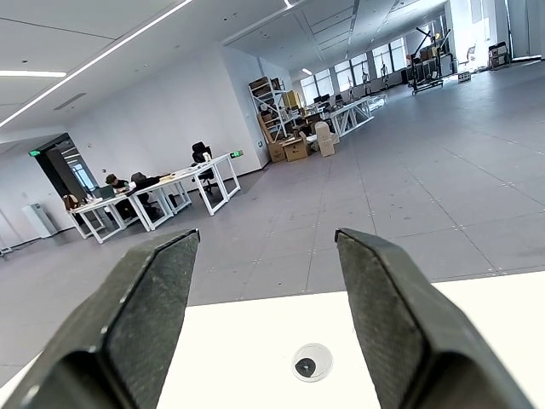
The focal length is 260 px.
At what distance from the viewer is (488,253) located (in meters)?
1.344

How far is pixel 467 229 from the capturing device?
5.115ft

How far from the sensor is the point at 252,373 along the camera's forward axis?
1.207ft

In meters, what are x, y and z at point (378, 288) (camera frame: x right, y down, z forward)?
(0.028, 0.017, 0.067)

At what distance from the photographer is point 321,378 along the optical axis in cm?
32.3

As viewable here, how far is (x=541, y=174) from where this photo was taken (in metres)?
1.762

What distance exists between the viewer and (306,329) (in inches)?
15.78

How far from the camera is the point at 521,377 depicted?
250 millimetres

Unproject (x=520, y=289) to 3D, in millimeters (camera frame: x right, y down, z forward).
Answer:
(322, 87, 328)

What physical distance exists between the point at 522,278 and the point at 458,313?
0.411 m

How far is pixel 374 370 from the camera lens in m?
0.074

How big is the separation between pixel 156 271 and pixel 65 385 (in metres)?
0.030

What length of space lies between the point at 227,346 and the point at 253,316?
66mm

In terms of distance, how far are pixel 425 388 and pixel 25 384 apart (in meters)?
0.086

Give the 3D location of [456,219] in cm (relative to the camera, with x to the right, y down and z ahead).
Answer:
(121.7, -1.3, 168.7)

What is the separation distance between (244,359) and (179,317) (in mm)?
357

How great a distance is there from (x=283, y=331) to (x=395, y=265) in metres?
0.387

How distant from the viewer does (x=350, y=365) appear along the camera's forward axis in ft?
1.065
